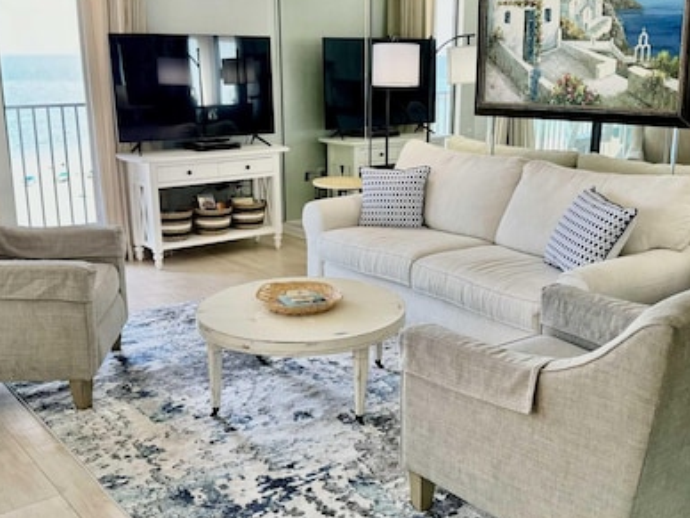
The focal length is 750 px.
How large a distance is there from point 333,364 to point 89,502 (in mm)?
1420

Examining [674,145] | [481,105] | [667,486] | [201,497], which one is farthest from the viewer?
[481,105]

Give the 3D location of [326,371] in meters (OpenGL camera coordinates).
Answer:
(-0.09, -0.53, -3.54)

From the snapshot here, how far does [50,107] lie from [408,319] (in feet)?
11.4

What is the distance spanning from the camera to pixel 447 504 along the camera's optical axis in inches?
96.1

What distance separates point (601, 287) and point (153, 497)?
71.3 inches

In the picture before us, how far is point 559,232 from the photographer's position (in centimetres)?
345

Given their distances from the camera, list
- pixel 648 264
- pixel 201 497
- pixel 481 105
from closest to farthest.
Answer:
1. pixel 201 497
2. pixel 648 264
3. pixel 481 105

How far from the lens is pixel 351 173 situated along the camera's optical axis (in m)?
6.11

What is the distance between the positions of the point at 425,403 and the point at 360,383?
81 centimetres

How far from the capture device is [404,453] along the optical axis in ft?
7.68

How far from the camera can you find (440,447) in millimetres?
2207

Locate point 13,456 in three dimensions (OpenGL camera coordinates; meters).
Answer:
(-1.23, -0.73, -2.79)

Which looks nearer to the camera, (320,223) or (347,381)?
(347,381)

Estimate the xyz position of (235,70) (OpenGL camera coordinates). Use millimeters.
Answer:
(-830, 1433, -5760)

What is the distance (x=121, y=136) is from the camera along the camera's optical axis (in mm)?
5348

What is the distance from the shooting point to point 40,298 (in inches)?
117

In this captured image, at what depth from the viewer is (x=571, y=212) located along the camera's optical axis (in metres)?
3.43

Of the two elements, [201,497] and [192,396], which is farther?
[192,396]

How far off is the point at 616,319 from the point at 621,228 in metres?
0.93

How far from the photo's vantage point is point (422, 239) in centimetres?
400

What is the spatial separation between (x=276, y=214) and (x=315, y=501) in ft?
12.3

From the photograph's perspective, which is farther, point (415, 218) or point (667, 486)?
point (415, 218)
